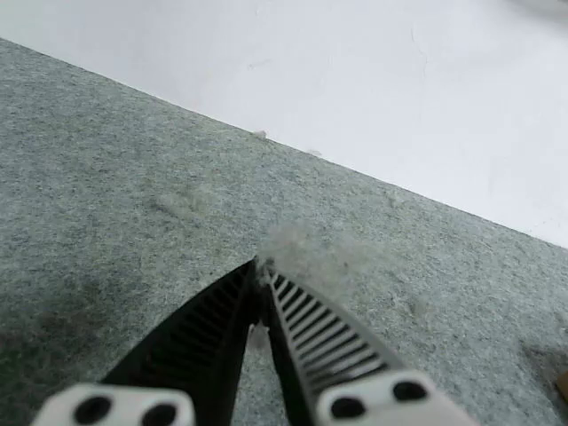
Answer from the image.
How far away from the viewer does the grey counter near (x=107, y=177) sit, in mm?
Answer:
293 millimetres
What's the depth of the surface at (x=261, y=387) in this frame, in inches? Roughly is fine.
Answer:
8 inches
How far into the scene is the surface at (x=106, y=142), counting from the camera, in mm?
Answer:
327 millimetres
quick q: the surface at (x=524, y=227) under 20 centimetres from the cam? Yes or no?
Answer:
No
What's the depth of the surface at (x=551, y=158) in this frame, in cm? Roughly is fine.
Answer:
41 centimetres
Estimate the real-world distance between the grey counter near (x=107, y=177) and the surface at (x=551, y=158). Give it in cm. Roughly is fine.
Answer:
42 centimetres
